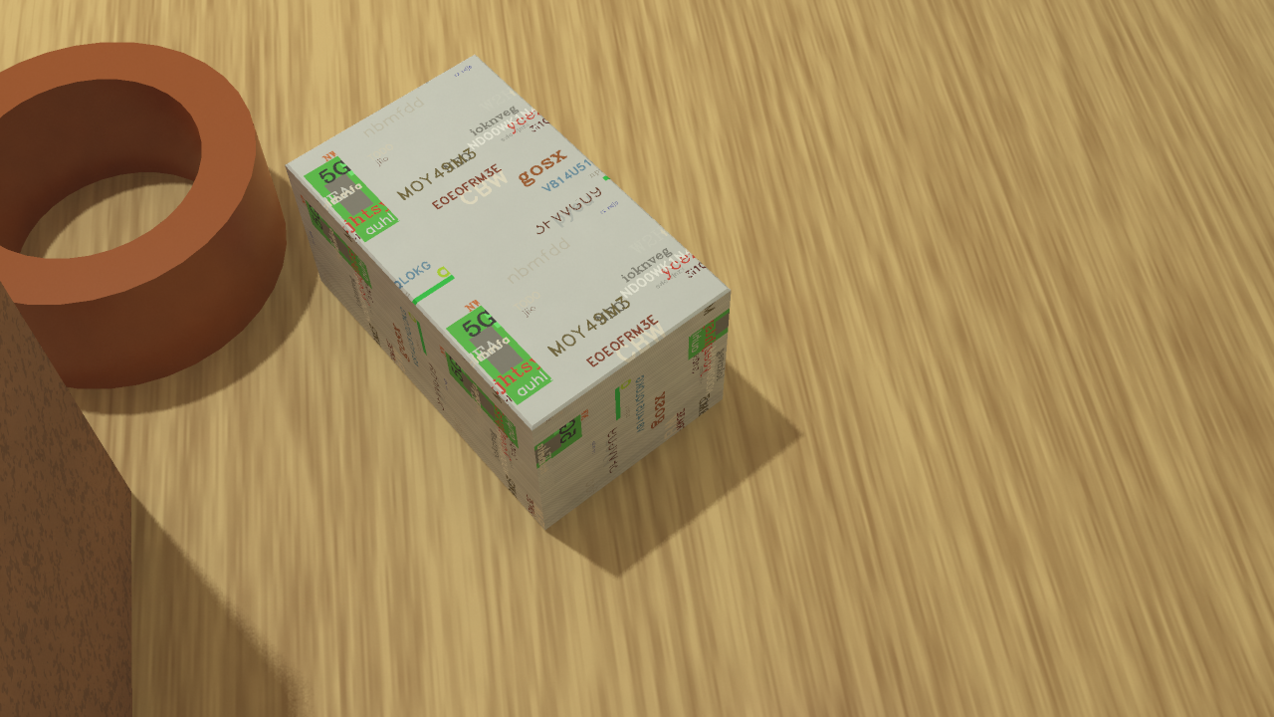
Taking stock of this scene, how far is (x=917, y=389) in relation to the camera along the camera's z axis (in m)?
0.48

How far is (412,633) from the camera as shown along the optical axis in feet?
1.43

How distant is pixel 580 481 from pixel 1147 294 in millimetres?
208

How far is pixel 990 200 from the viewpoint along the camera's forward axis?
0.53 m

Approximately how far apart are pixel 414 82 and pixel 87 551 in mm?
231

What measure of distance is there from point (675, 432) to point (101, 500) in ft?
0.57

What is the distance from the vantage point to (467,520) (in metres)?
0.46

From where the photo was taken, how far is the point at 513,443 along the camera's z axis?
427 millimetres

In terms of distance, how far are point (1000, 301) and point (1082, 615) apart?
0.12 metres

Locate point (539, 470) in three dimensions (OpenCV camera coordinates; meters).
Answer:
(-0.028, 0.032, 0.423)

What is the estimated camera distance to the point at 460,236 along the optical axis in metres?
0.44

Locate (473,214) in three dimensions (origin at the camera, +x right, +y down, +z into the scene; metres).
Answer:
(-0.050, -0.043, 0.444)

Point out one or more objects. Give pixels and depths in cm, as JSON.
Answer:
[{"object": "box", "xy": [515, 285], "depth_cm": 43.0}]

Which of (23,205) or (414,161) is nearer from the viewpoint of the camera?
(414,161)

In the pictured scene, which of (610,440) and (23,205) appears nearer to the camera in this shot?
(610,440)

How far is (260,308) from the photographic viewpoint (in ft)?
1.64

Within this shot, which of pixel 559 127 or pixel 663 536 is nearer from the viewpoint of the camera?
pixel 663 536

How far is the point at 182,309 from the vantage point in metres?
0.47
